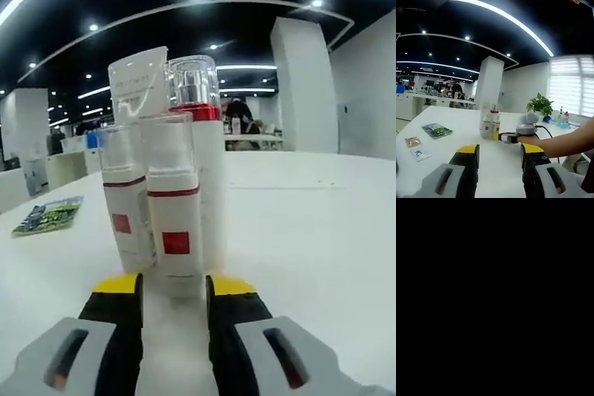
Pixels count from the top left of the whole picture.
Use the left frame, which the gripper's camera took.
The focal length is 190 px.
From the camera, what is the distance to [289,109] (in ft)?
7.11

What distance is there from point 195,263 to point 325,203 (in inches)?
11.82

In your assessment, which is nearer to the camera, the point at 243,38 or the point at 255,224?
the point at 255,224

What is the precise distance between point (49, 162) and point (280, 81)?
400.0 cm

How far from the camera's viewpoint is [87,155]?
2529mm

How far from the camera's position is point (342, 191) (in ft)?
1.10

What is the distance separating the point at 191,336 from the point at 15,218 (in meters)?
0.39

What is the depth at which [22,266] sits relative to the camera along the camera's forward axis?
14.8 centimetres

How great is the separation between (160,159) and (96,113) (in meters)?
5.50

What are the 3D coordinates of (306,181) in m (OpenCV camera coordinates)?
(0.258, -0.036, 0.408)

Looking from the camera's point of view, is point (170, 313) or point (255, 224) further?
point (255, 224)

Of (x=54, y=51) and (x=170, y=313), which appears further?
(x=54, y=51)

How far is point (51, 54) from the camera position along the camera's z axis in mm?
2006

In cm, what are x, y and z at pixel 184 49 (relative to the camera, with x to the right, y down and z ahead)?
(-17.8, -294.8, 302.8)

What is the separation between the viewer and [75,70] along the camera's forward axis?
10.056ft

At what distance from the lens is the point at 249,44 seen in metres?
2.76

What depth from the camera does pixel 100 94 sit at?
4147mm

